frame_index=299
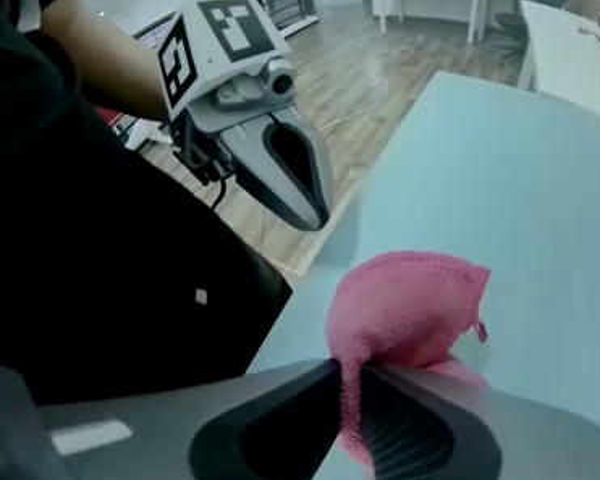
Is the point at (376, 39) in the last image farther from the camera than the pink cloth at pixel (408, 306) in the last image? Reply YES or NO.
YES.
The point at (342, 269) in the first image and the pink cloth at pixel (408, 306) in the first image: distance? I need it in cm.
In the real scene, the point at (342, 269) in the first image and the pink cloth at pixel (408, 306) in the first image are separated by 12.7cm, point to point.
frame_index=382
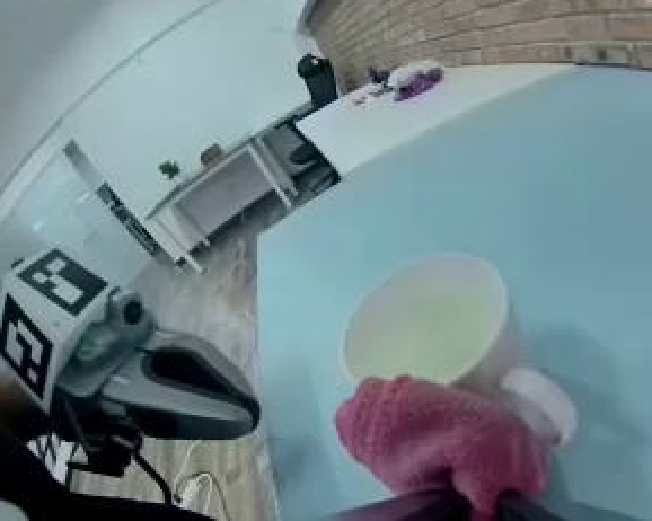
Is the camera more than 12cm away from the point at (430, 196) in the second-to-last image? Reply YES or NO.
YES.
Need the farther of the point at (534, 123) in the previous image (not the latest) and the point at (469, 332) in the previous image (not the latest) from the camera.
In terms of distance to the camera, between the point at (534, 123) in the previous image (not the latest) and the point at (469, 332) in the previous image (not the latest) the larger belongs to the point at (534, 123) in the previous image (not the latest).
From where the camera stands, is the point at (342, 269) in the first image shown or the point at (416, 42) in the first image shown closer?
In the comparison between the point at (342, 269) in the first image shown and the point at (416, 42) in the first image shown, the closer to the camera is the point at (342, 269) in the first image shown.
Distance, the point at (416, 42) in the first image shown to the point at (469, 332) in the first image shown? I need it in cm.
As the crow flies, the point at (416, 42) in the first image shown to the point at (469, 332) in the first image shown is 317.4cm.
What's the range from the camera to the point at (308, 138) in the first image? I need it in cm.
The estimated depth of the point at (308, 138) in the first image from the camera is 20.8cm.
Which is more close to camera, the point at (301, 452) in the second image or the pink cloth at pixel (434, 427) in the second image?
The nearer to the camera, of the point at (301, 452) in the second image and the pink cloth at pixel (434, 427) in the second image, is the pink cloth at pixel (434, 427) in the second image.
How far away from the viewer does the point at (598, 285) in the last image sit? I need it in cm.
From where the picture was taken, the point at (598, 285) in the last image is about 18.6cm away.
